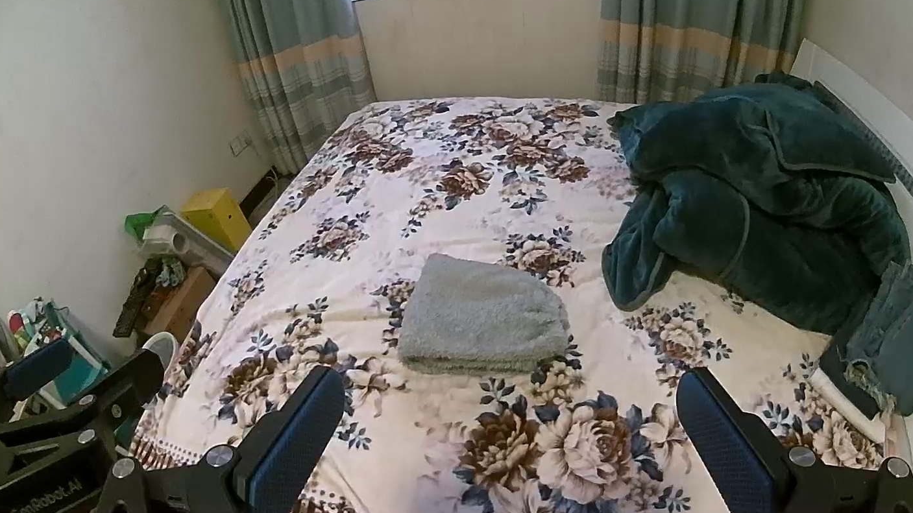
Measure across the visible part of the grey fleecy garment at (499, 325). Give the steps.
Physical size ≈ 32.2 cm
Opposite edges: (405, 308), (569, 338)
Size in pixels = sqrt((569 - 405)^2 + (338 - 308)^2) = 167 px
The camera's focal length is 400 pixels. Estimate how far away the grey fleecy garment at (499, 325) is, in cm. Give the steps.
Distance = focal length * physical size / size in pixels = 400 * 32.2 / 167 = 77.1 cm
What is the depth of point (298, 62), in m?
1.646
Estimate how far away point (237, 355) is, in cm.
77.0
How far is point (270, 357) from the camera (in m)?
0.762
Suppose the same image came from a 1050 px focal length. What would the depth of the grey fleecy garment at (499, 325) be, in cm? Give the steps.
Distance = focal length * physical size / size in pixels = 1050 * 32.2 / 167 = 202.5 cm
